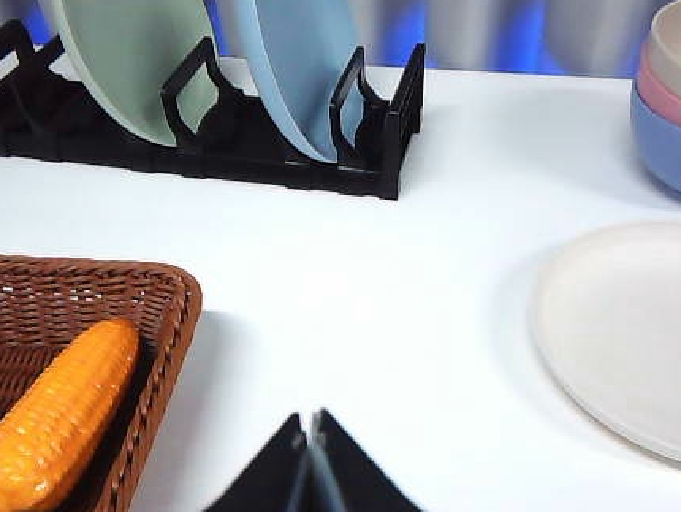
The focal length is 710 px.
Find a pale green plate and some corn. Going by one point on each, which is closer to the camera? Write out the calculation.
Pale green plate: pixel (119, 21), depth ≈ 60.6 cm
Corn: pixel (56, 417), depth ≈ 35.7 cm
Compare the depths: 35.7 < 60.6
Closer: corn
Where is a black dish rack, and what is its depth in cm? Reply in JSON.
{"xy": [187, 130], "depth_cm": 61.2}
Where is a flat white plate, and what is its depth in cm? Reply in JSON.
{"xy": [680, 343], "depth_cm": 44.6}
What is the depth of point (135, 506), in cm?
39.1
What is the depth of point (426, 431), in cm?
41.7
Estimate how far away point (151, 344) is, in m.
0.440
